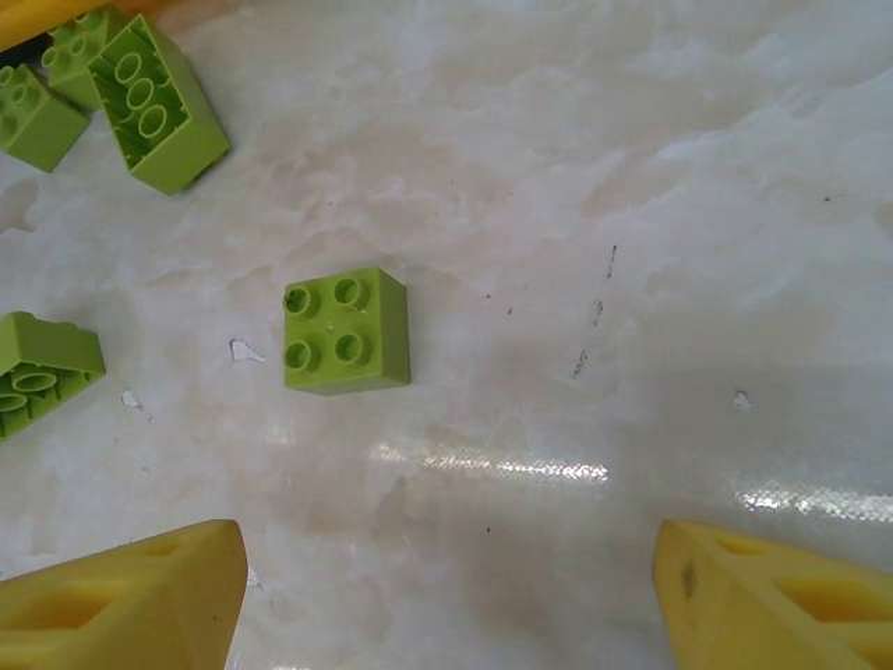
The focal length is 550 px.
Q: Which direction and how far sideways to align the fingertips with the loose brick?
A: 2.7 centimetres left.
Q: how far ahead along the gripper direction is the loose brick
A: 6.6 centimetres.
Q: Determine the vertical component, in the gripper camera image, of the loose brick's offset from the gripper's pointing line.
A: 1.0 centimetres up.
